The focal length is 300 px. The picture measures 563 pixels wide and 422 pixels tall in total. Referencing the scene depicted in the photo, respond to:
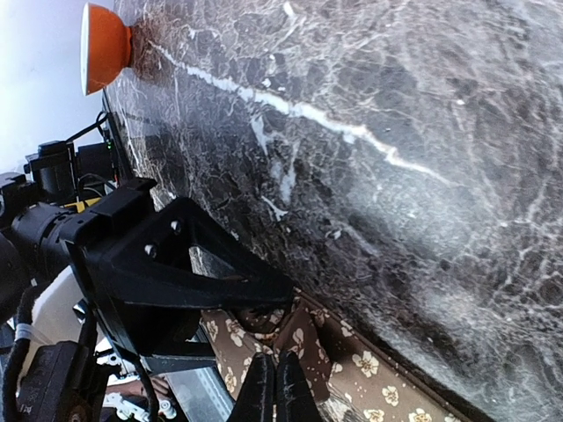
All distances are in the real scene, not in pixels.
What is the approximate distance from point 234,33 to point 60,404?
18.0 cm

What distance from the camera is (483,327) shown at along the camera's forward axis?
6.9 centimetres

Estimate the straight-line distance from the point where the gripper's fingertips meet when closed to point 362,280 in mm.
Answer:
43

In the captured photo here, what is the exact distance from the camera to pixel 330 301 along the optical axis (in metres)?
0.121

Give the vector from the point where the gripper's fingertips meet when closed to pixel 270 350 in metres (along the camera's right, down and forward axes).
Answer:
(-0.001, -0.002, 0.007)

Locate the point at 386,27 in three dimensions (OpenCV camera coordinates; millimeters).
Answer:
(34, -54, 73)

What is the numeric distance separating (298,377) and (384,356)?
44 mm

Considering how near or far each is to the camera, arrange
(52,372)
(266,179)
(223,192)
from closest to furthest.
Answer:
1. (52,372)
2. (266,179)
3. (223,192)

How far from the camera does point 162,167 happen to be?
0.261 meters

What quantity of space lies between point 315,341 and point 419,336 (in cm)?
4.4

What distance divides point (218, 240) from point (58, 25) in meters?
0.593

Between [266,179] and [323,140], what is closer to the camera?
[323,140]

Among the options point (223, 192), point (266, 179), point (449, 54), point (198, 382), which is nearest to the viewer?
point (449, 54)

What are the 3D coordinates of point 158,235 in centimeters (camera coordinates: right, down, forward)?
(-5.4, 1.1, 13.4)

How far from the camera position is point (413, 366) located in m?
0.091

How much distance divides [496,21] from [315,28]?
63mm

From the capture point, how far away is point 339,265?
4.43 inches

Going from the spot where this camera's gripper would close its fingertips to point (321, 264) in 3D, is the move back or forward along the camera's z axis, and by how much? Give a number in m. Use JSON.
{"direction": "forward", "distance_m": 0.027}

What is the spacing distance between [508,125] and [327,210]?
0.230ft

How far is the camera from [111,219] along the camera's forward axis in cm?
12.8

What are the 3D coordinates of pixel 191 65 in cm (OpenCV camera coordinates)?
(-5.3, -9.5, 17.6)

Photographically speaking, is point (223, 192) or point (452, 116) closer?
point (452, 116)

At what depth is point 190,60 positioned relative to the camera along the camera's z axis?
0.175 metres

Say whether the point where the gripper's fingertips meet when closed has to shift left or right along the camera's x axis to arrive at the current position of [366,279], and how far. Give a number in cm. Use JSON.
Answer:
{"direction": "right", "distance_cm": 3.3}

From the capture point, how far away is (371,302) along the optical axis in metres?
0.103

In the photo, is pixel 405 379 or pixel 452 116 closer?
pixel 452 116

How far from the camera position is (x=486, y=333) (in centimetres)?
6.8
